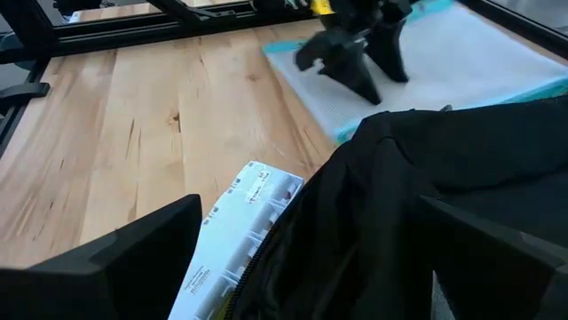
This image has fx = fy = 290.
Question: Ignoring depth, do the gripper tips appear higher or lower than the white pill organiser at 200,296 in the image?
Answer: The gripper tips are higher in the image.

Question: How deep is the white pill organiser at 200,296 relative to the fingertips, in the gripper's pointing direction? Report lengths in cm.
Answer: Projected onto the approach axis, the distance from the fingertips to the white pill organiser at 200,296 comes to 4.4 cm.

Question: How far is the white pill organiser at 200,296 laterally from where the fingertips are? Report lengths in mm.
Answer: The arm's lateral step to align the jaws with the white pill organiser at 200,296 is 63 mm to the left.

